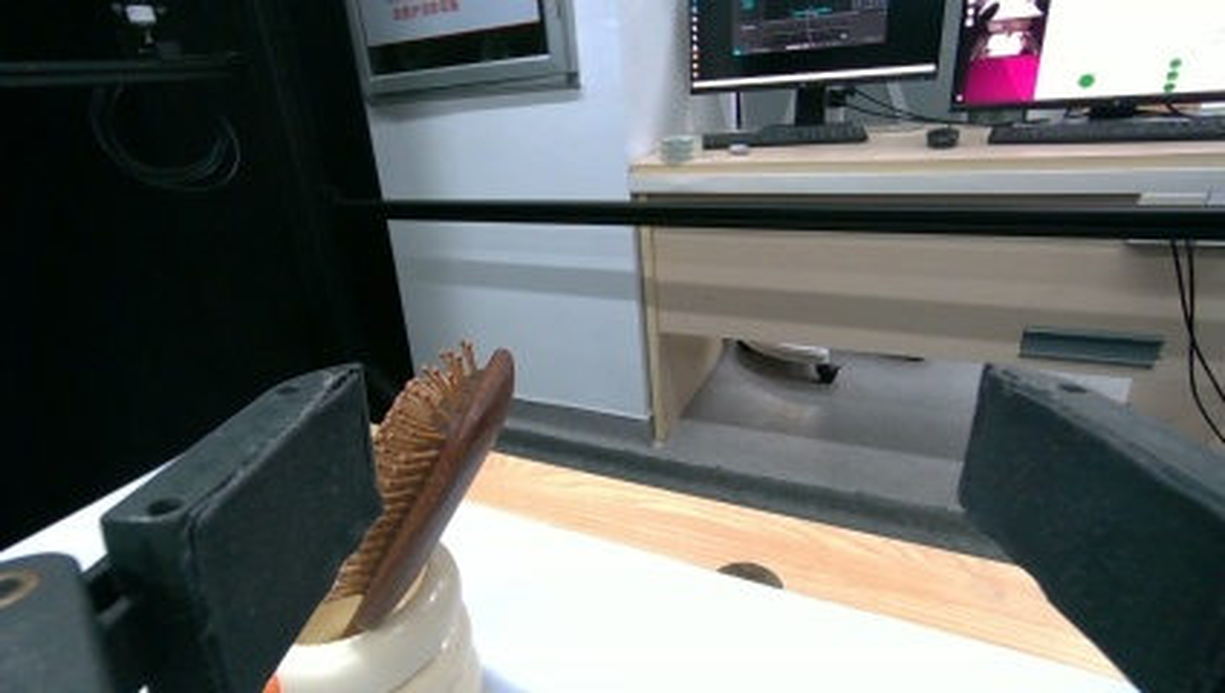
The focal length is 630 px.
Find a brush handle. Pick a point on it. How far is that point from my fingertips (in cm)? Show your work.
Where the fingertips would meet: at (660, 382), depth ~ 11.2 cm
Brush handle: at (475, 437), depth ~ 22.9 cm
Forward = object depth - fingertip depth = 22.9 - 11.2 = 11.7 cm
Right of the fingertips ~ -5.8 cm
Down from the fingertips ~ 2.7 cm
Distance = sqrt(forward**2 + right**2 + down**2) = sqrt(11.7**2 + (-5.8)**2 + 2.7**2) = 13.3 cm
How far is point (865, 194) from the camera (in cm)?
119.1
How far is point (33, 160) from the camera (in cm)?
113.7
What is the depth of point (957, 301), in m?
1.258
